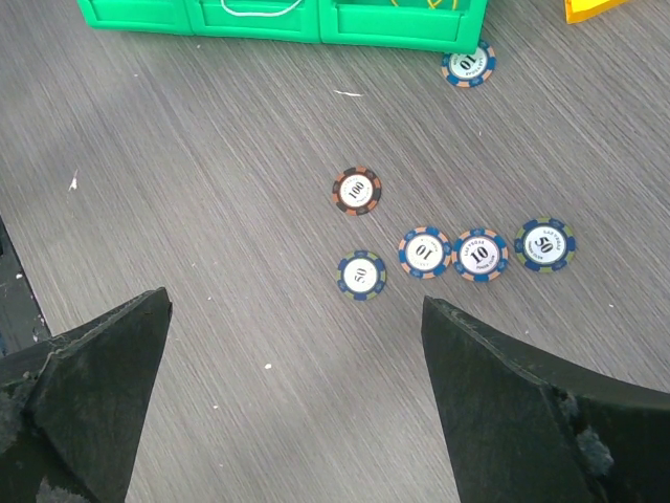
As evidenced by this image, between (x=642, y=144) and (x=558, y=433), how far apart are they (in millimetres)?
332

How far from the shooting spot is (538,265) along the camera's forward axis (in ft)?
1.114

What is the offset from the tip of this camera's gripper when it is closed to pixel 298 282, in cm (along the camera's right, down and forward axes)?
(-1.7, 0.9, 23.3)

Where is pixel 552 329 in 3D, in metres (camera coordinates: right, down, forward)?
(0.155, 0.056, 0.336)

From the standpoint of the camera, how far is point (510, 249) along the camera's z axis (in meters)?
0.347

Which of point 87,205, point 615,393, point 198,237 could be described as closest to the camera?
point 615,393

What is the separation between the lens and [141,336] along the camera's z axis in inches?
4.89

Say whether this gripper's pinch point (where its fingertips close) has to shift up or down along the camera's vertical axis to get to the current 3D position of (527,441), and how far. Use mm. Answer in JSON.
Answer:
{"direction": "down", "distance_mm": 17}

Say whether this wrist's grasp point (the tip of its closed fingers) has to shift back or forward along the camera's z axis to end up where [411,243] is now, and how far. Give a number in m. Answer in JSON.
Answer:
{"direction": "forward", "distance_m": 0.212}

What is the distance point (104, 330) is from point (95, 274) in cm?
37.6

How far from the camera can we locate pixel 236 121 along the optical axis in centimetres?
40.9

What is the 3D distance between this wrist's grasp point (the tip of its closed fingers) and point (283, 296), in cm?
23.8

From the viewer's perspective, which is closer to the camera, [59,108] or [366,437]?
[366,437]

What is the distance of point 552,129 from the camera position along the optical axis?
0.347 metres

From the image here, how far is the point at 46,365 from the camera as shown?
0.081 m

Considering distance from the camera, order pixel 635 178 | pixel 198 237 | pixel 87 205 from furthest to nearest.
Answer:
1. pixel 87 205
2. pixel 198 237
3. pixel 635 178

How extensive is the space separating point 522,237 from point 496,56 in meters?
0.143

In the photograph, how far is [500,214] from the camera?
35.0 centimetres

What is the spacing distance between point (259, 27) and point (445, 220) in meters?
0.220

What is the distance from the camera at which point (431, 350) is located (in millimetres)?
141

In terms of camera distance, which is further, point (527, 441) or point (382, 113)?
point (382, 113)

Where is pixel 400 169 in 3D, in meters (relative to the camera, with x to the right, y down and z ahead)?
(0.052, -0.066, 0.371)

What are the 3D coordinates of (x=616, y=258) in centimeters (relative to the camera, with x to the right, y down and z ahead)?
(19.6, 0.5, 33.0)

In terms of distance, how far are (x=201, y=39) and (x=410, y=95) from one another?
0.691 ft

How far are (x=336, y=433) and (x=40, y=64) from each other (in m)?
0.491

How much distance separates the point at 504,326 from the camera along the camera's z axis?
34.3 cm
